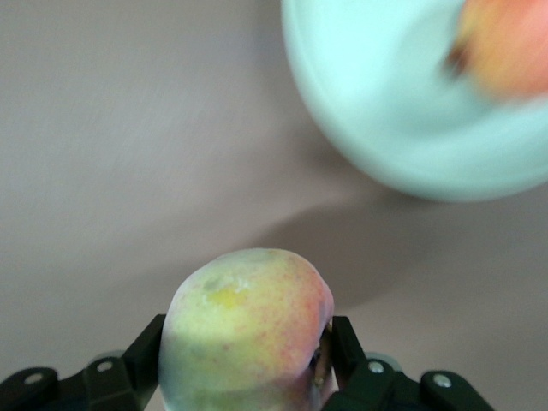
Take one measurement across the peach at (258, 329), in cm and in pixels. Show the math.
Actual span ≈ 6.5 cm
Edges: (163, 329), (324, 329)
Span in the image = 324 − 163 = 161 px
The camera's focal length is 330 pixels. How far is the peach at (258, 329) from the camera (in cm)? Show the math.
Distance from the camera = focal length × actual span ÷ span in the image = 330 × 6.5 ÷ 161 = 13.3 cm
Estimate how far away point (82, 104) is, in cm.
22.0
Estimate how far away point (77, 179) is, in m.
0.23
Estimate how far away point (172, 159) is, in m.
0.23
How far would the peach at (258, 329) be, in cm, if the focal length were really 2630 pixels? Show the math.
Distance from the camera = focal length × actual span ÷ span in the image = 2630 × 6.5 ÷ 161 = 106.2 cm
